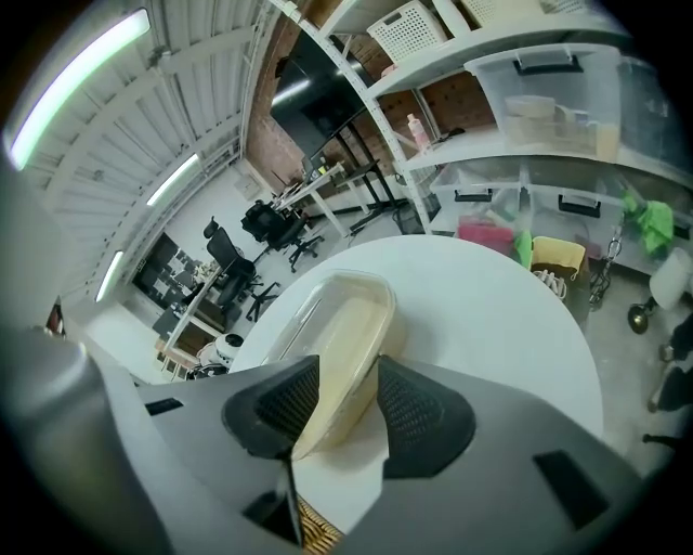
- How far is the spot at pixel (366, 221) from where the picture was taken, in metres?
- The depth is 1.769 m.
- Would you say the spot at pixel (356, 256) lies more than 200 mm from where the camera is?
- Yes
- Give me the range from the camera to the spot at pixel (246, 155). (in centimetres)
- 329.6 cm from the camera.
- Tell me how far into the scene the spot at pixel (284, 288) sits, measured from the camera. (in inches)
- 79.7 in or so.
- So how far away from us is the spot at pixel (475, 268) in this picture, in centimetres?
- It's about 15.5 cm away.
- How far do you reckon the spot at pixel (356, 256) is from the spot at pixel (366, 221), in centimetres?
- Just about 157.4 cm.
